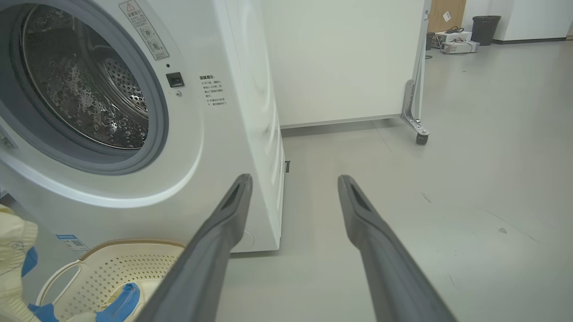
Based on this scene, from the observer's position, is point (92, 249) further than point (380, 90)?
No

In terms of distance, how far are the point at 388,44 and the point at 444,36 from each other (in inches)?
84.27

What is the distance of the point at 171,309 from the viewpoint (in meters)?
0.051

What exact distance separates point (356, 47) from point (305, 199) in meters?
0.658

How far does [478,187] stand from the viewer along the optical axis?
706 millimetres

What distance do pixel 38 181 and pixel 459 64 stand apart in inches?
106.22

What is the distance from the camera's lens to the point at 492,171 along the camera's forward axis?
2.491 feet

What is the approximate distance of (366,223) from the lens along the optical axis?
7.8 cm

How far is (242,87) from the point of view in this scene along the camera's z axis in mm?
362

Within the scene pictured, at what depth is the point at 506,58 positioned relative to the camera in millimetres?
1865

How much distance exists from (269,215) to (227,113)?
0.255 meters

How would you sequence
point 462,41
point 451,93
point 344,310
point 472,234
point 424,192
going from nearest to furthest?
point 344,310 → point 472,234 → point 424,192 → point 451,93 → point 462,41

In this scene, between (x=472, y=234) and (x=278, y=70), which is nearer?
(x=472, y=234)

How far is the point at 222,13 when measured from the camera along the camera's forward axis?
29.0 cm

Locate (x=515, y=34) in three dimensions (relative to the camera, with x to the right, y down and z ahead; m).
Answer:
(2.514, -1.383, 2.200)

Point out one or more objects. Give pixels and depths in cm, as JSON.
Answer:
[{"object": "dark bin", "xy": [483, 27], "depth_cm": 220.1}]

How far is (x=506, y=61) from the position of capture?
180.2 cm

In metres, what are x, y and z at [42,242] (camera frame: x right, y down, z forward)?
(-0.828, 0.280, 0.707)
